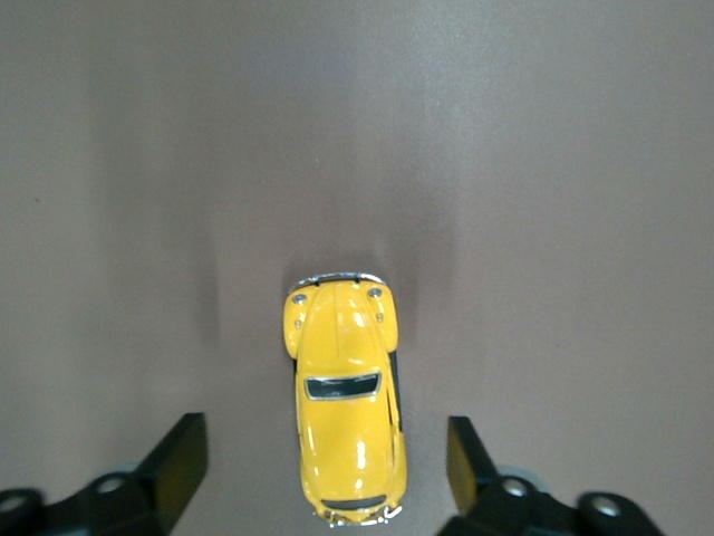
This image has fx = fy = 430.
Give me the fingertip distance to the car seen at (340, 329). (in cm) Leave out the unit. 3.7
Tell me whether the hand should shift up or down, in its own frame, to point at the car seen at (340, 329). up
